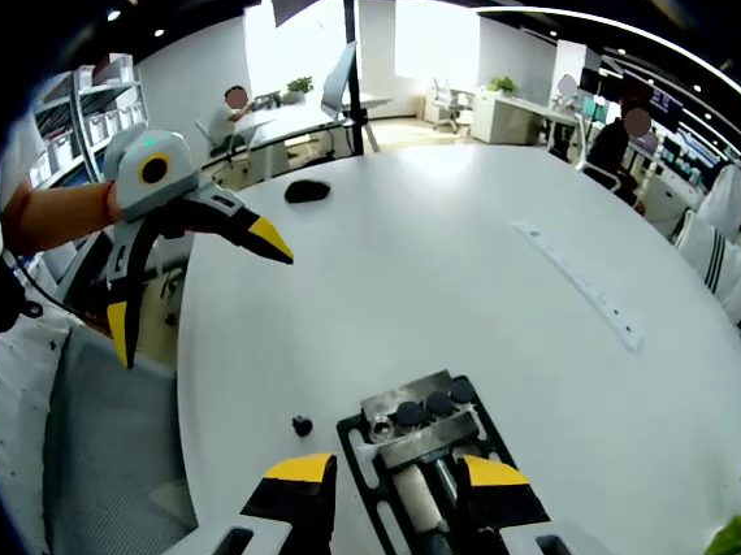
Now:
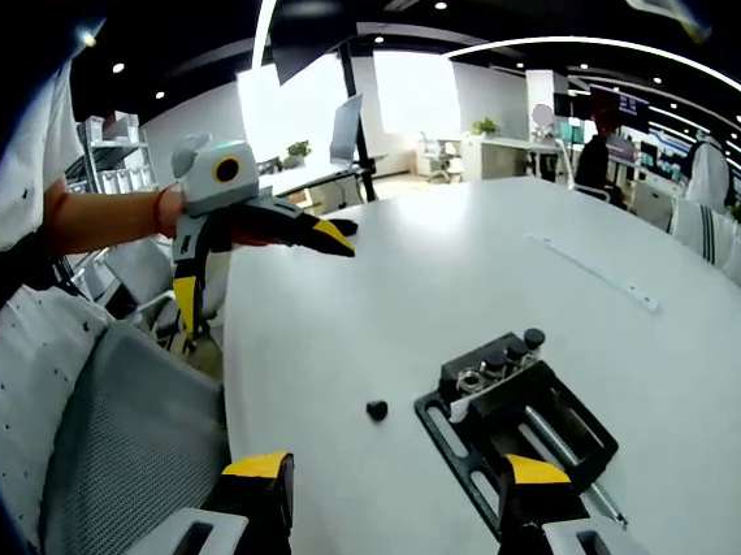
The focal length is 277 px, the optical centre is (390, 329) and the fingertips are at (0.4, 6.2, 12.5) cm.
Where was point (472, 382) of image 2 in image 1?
[384, 429]
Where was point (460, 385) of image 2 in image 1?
[371, 432]
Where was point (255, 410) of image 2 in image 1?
[202, 408]
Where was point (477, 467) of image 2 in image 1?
[385, 497]
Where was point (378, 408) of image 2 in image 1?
[303, 425]
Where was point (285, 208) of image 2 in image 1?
[224, 202]
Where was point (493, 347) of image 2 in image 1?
[414, 392]
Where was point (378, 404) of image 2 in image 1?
[304, 422]
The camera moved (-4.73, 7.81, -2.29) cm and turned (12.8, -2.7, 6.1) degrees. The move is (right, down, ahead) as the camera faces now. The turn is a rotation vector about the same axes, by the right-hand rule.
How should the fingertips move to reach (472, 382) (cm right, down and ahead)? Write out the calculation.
Match in image 1: (384, 429)
Lens distortion: small
Corrected for the turn = (384, 429) rotated by (-12.8, 2.7, -6.1) degrees = (413, 506)
Shift in y = 506 − 382 = 124 px
Pixels from centre = 506 − 329 = 177 px
Depth = (focal length × move down − pixels from centre × move ahead) / shift = (277 × 7.81 − 177 × (-2.29)) / 124 = (2163.37 − (-405.33)) / 124 = 2568.7 / 124 = 20.7 cm
Right of the camera ≈ 6.3 cm
Down from the camera ≈ 4.1 cm
Offset = (right, down, depth) − fingertips = (6.3, 4.1, 20.7) − (0.4, 6.2, 12.5) = (5.9, -2.1, 8.2) cm
If I closed now, would that point be between the fingertips? no
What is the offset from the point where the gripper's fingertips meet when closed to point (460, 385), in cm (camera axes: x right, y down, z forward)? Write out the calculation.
Match in image 1: (371, 432)
Lens distortion: small
Corrected for the turn = (371, 432) rotated by (-12.8, 2.7, -6.1) degrees = (399, 511)
Shift in y = 511 − 385 = 126 px
Pixels from centre = 511 − 329 = 182 px
Depth = (focal length × move down − pixels from centre × move ahead) / shift = (277 × 7.81 − 182 × (-2.29)) / 126 = (2163.37 − (-416.78)) / 126 = 2580.15 / 126 = 20.5 cm
Right of the camera ≈ 5.4 cm
Down from the camera ≈ 4.3 cm
Offset = (right, down, depth) − fingertips = (5.4, 4.3, 20.5) − (0.4, 6.2, 12.5) = (5.0, -1.9, 8.0) cm
If I closed now, would that point be between the fingertips? no
